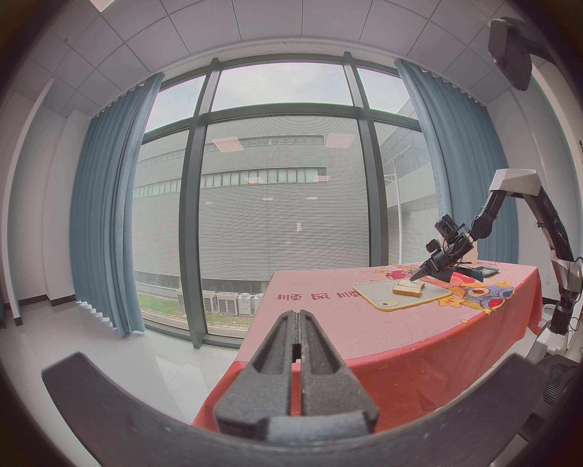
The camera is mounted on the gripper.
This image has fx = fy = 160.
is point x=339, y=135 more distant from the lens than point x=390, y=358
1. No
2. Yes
2. Yes
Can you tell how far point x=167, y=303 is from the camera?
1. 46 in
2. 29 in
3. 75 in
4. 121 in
1. 46 in
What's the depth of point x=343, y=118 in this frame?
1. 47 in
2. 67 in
1. 47 in
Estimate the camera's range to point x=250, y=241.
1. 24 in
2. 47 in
2. 47 in
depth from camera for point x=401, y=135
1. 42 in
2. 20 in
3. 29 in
1. 42 in
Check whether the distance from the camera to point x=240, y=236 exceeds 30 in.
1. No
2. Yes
2. Yes
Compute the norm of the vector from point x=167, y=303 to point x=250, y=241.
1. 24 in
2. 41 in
2. 41 in
